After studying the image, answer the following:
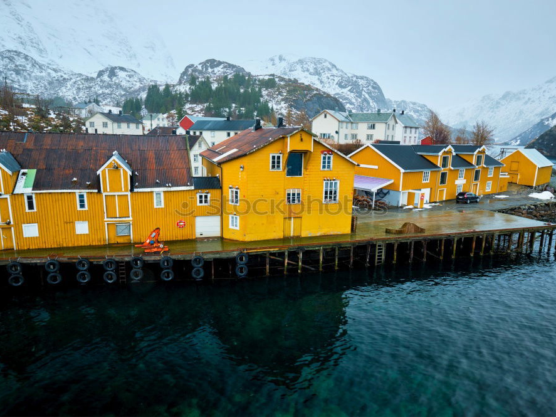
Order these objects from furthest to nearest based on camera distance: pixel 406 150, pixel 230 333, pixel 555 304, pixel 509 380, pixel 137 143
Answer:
pixel 406 150 → pixel 137 143 → pixel 555 304 → pixel 230 333 → pixel 509 380

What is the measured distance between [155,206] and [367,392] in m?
22.0

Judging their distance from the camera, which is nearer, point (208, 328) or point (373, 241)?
point (208, 328)

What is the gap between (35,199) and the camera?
2978cm

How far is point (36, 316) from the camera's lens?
25.3 meters

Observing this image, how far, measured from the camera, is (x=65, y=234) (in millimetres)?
30940

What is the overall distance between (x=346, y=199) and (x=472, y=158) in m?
32.1

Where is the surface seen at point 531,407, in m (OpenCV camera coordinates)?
(12.00, 9.44, 18.18)

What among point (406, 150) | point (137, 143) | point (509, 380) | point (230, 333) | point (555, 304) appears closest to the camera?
point (509, 380)

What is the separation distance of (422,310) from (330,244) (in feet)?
30.2

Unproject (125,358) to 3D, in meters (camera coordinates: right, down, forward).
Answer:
(-8.42, 8.29, 21.31)

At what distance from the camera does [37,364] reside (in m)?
20.6

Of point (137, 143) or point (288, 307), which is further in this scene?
point (137, 143)

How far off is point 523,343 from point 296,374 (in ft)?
47.7

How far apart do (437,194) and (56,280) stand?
154 feet

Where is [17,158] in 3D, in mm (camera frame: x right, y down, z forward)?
(-21032, -4006, 31345)

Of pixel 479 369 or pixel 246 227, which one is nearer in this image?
pixel 479 369

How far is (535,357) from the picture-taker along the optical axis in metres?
22.3

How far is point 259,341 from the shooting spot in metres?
23.4

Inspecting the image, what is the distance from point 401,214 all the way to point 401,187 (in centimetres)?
507

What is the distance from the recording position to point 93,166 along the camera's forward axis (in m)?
32.4

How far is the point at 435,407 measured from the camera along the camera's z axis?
18.0 metres

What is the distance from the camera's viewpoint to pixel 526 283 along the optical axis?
3294 cm
